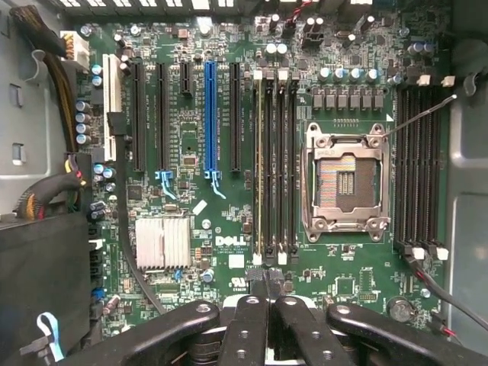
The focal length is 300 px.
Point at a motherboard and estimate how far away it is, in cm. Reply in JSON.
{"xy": [267, 164], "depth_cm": 25.8}
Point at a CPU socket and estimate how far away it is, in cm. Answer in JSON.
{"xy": [345, 178], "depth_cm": 25.9}
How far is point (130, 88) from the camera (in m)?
0.255
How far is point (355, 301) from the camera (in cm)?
26.7
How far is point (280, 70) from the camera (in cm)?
25.5
